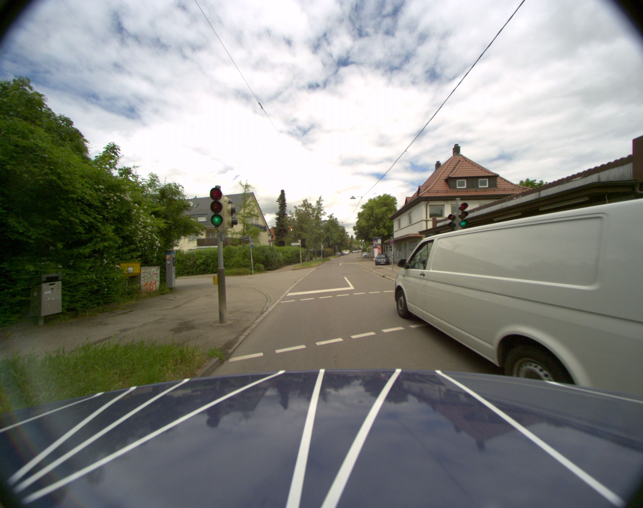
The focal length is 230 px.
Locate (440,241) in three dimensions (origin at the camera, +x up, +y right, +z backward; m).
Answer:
(1.22, 9.79, -18.72)

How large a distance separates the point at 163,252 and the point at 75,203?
672cm

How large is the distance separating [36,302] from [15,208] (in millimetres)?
2247

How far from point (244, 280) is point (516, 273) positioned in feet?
56.4

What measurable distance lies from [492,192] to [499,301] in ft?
79.0

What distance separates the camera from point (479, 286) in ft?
8.91

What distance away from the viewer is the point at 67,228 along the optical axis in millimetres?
5081

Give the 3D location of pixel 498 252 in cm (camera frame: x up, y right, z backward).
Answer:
(5, 200, -257)

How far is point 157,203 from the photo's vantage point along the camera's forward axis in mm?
9708

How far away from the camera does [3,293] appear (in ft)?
14.5

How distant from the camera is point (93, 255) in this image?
17.7 feet

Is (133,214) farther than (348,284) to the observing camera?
No

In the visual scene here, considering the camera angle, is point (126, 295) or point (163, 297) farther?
point (163, 297)

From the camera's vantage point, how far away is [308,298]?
28.4 ft

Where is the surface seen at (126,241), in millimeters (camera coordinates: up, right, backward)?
(521, -6704, -7703)

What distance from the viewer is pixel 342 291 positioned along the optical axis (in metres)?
10.9

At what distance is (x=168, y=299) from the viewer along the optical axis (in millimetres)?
8870

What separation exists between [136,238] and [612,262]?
950 cm

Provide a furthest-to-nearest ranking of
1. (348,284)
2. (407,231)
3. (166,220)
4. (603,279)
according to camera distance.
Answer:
(407,231), (348,284), (166,220), (603,279)

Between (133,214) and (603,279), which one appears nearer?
(603,279)

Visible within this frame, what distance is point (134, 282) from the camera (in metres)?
8.42

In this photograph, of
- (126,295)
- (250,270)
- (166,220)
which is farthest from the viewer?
(250,270)

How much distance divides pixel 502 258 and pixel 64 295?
8673 millimetres
